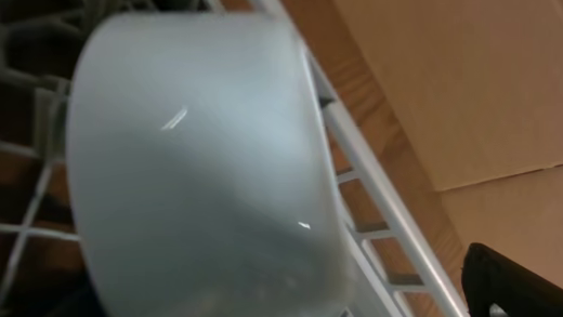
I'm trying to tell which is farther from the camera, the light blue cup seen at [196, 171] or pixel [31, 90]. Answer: pixel [31, 90]
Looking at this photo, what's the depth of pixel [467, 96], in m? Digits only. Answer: 0.308
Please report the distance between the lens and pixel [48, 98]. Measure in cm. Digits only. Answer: 12.0
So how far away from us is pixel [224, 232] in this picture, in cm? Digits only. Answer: 7.4
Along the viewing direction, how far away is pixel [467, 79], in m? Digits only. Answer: 0.301
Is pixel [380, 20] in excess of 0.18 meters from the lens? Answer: yes
